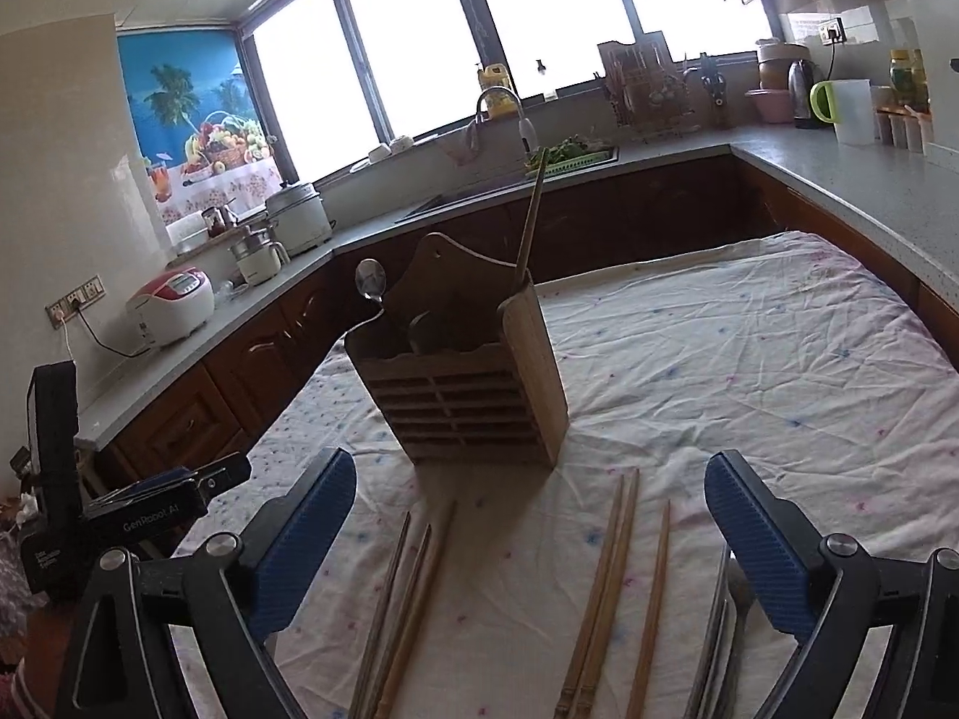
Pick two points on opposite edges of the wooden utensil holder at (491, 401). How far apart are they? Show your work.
Actual size ≈ 18.6 cm
Opposite edges: (419, 244), (481, 461)
Apparent size = √((481 − 419)² + (461 − 244)²) = 226 px
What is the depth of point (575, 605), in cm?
22.5
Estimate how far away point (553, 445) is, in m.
0.344
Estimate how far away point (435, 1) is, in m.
1.692
